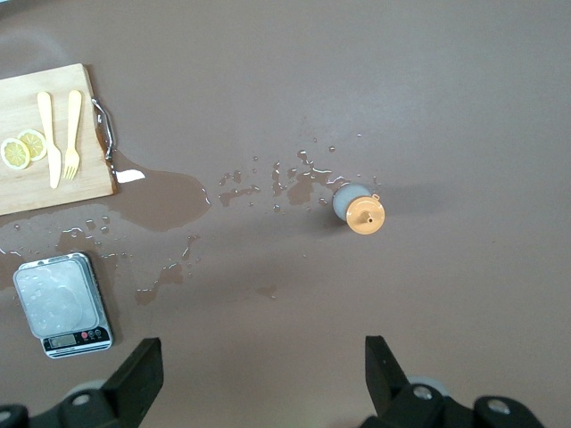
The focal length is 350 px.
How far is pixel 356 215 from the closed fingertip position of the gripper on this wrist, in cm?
33.1

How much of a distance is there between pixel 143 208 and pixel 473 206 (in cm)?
61.6

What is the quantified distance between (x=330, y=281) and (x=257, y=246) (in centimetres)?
15.5

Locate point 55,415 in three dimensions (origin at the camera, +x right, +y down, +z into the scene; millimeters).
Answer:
(-70, 61, 104)

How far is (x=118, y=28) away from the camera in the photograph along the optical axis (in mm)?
615

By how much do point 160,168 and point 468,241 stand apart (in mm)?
590

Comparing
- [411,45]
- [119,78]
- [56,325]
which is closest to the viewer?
[411,45]

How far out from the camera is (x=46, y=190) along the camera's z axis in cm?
65.0

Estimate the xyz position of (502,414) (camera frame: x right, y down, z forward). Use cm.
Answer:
(5.8, 5.3, 9.2)

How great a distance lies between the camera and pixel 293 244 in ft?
2.151

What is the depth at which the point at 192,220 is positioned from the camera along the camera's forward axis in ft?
2.169

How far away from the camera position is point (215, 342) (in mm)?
696

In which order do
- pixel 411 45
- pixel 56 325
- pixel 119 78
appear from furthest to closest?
pixel 56 325
pixel 119 78
pixel 411 45

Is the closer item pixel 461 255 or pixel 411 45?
pixel 411 45

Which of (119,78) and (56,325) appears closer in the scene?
(119,78)

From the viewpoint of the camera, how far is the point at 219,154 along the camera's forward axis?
0.639 m

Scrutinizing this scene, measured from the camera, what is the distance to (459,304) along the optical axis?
2.137ft

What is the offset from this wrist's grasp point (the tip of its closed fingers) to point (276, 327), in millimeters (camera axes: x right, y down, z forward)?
(-12, 163, 519)

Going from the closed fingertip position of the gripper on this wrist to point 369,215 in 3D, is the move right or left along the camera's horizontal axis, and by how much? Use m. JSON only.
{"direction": "right", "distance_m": 0.120}

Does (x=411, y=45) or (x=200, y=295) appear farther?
(x=200, y=295)

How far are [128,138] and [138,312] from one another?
0.346 m

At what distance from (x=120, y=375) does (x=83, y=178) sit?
0.629m

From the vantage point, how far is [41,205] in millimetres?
657

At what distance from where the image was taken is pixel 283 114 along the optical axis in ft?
2.035

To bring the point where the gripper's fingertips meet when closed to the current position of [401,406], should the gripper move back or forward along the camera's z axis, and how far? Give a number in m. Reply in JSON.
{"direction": "back", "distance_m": 0.064}

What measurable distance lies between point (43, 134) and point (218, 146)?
0.324 meters

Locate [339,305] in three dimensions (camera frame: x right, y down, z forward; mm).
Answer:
(100, 174, 667)
